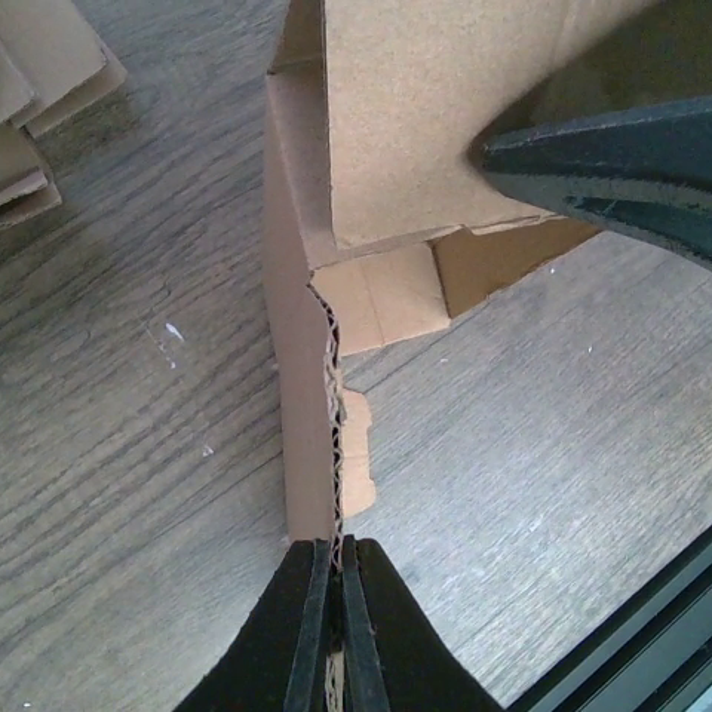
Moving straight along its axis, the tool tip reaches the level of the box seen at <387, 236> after 42 millimetres.
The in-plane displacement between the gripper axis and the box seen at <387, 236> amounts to 10 millimetres right and 46 millimetres up.
